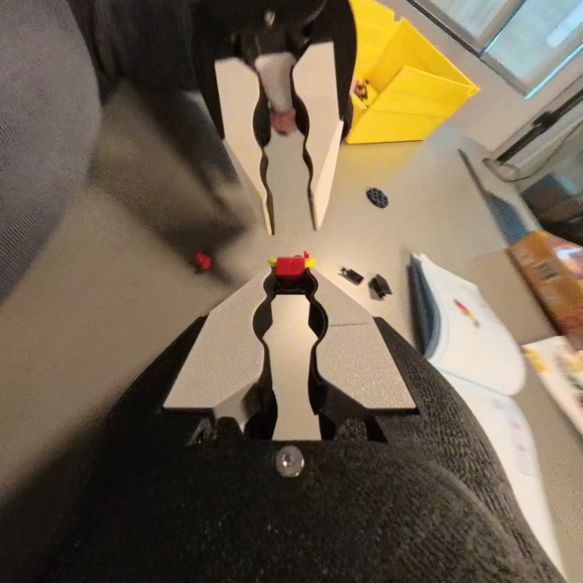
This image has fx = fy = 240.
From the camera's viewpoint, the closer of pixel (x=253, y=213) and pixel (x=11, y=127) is pixel (x=11, y=127).
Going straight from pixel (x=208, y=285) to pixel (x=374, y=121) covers 33.6 centimeters.
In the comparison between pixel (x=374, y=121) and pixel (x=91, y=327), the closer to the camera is pixel (x=91, y=327).
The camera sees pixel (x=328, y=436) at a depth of 15.5 centimeters.
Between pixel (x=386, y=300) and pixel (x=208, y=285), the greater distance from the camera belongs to pixel (x=386, y=300).
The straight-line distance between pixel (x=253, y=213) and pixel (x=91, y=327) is 14.7 centimeters.
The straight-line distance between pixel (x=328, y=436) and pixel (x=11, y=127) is 22.2 centimeters.
